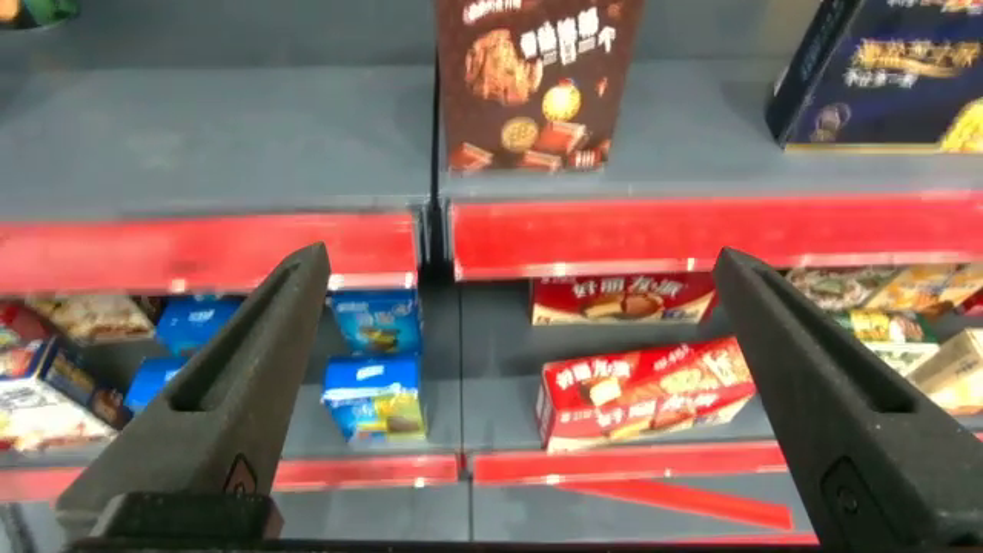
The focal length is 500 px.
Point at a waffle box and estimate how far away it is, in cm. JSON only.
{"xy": [533, 54], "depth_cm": 23.3}
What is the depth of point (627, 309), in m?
0.680
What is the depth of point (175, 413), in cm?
7.5
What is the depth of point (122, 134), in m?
0.322
